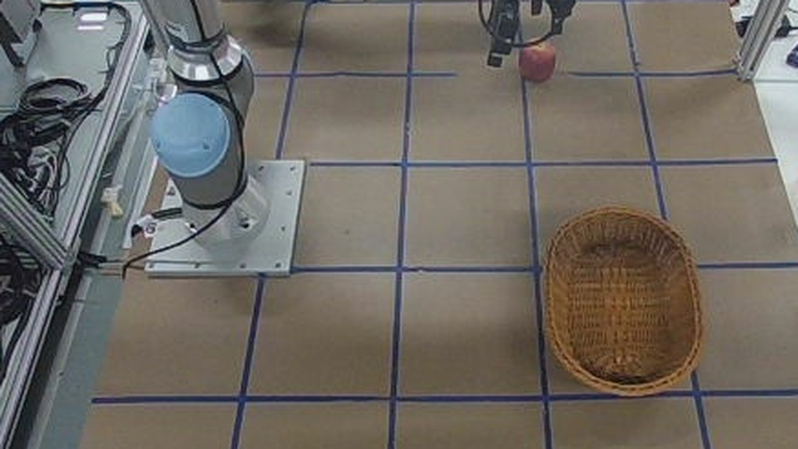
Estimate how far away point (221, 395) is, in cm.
106.5
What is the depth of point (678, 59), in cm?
144.1
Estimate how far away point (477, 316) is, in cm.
113.4
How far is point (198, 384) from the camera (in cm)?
107.8
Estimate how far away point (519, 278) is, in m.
1.169
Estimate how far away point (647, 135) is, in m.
1.332
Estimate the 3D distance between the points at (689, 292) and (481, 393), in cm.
37.0
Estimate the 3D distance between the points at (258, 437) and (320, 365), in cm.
14.5
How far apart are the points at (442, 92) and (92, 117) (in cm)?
149.5
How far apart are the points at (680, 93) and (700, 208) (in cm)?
30.0
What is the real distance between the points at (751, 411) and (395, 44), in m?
1.030
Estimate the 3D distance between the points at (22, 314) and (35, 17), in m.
1.171
